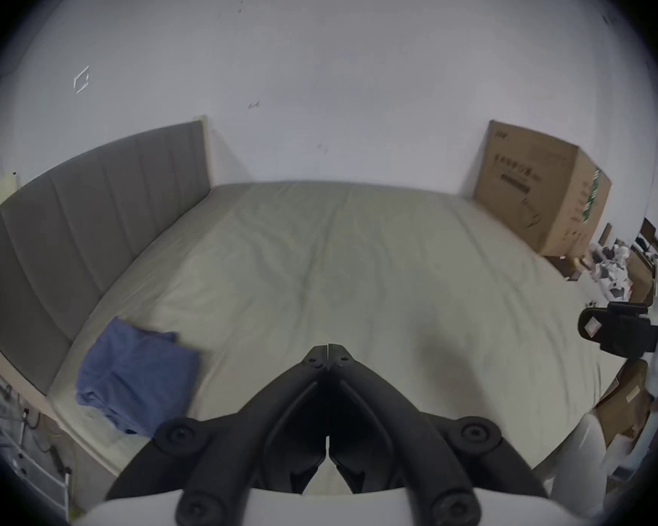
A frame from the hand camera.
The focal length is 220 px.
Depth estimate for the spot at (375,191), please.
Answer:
95.9 centimetres
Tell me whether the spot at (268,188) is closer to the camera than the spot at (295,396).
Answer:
No
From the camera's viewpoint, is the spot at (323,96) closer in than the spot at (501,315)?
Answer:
No
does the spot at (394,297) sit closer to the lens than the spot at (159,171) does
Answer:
Yes
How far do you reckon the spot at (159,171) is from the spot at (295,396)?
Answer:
82.1 centimetres
